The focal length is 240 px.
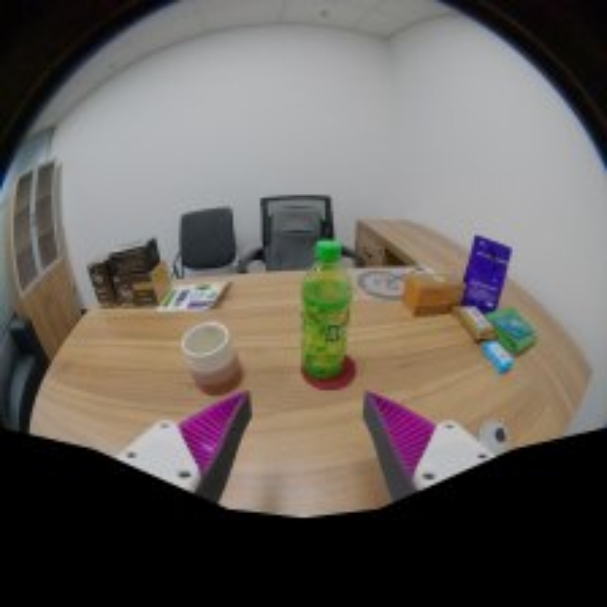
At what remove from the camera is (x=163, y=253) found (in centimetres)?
159.5

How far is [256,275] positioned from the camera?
0.680 meters

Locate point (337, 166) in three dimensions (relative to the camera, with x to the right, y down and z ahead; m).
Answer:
(0.228, -0.957, 1.468)

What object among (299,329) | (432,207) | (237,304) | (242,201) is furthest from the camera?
(242,201)

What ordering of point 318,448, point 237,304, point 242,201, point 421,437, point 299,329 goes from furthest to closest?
point 242,201, point 237,304, point 299,329, point 318,448, point 421,437

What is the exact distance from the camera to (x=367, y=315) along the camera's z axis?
498 millimetres

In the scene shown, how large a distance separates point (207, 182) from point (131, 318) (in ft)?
4.233

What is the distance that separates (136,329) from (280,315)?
347mm

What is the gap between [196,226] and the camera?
4.559 ft

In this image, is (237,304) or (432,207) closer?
(237,304)

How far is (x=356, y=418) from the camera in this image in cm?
28.7

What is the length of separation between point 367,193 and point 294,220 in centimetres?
73.7

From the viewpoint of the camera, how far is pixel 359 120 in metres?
1.294

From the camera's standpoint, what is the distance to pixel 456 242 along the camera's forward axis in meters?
1.067

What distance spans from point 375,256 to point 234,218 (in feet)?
3.329

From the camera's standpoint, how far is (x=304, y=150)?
54.58 inches

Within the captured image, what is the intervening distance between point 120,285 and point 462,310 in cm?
86.8

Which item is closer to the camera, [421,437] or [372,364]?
[421,437]

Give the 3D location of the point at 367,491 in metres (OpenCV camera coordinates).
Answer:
(0.070, 0.213, 0.193)

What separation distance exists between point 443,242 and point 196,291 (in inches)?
45.10

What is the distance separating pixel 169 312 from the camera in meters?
0.508

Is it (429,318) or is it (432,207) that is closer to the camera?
(429,318)

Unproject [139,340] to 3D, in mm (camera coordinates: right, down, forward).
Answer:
(-360, 82, 417)
